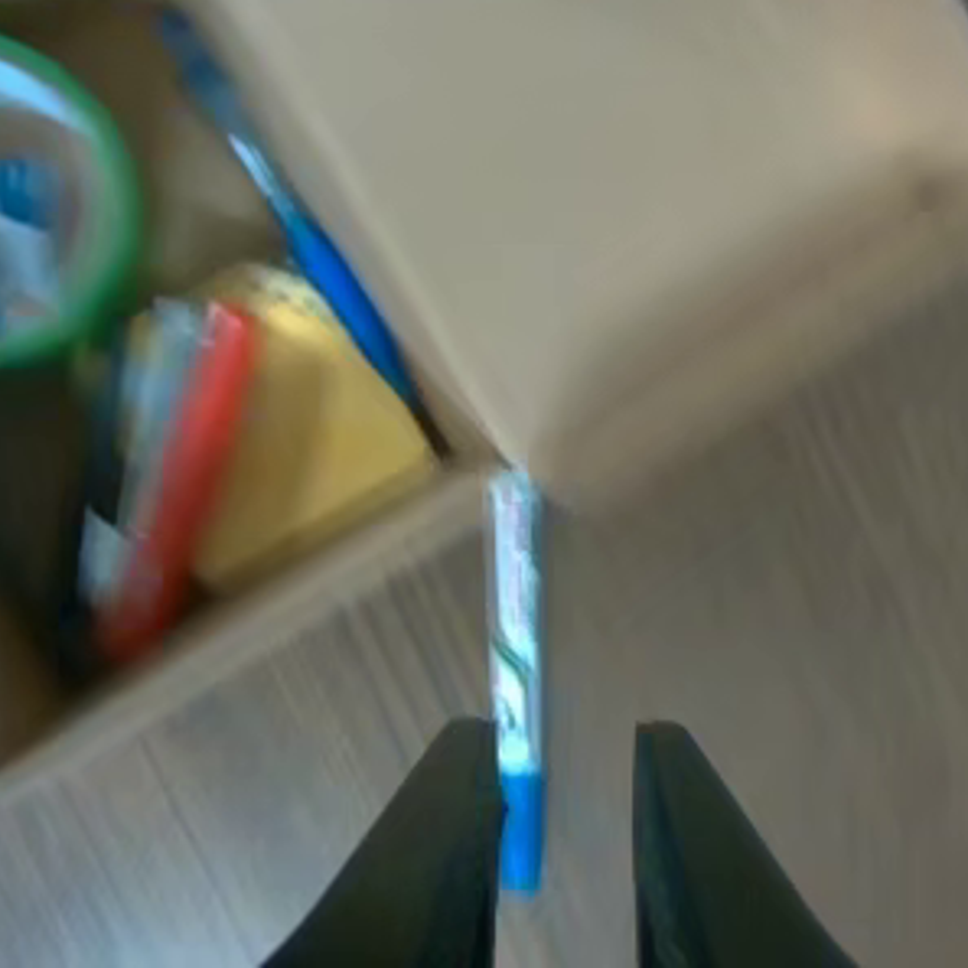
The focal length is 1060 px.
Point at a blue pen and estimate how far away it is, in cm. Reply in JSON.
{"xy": [314, 255], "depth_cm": 31.8}
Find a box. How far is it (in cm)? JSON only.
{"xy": [585, 21], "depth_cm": 26.3}
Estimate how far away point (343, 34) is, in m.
0.249
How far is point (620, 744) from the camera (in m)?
0.357
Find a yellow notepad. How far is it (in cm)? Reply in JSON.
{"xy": [330, 457], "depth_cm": 32.5}
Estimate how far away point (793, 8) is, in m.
0.275
